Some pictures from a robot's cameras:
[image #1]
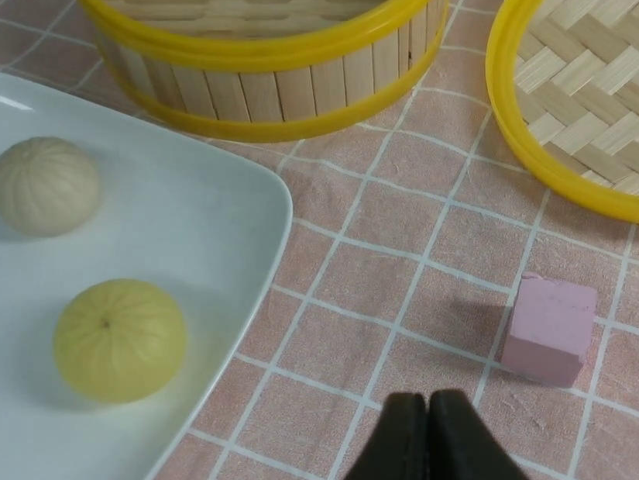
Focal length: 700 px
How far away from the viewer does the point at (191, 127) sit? About 0.421 m.
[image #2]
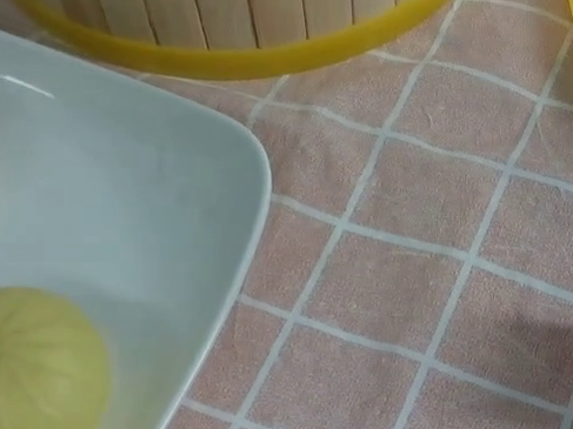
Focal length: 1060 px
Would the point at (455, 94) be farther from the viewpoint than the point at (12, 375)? Yep.
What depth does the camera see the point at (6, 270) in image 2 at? About 0.373 m.
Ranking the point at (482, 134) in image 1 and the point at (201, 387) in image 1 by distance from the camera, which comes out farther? The point at (482, 134) in image 1.
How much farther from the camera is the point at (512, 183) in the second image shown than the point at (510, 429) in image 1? 0.065 m.
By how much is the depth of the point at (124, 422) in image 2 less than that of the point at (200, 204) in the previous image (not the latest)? 0.055 m.
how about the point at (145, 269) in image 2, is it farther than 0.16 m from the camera Yep.
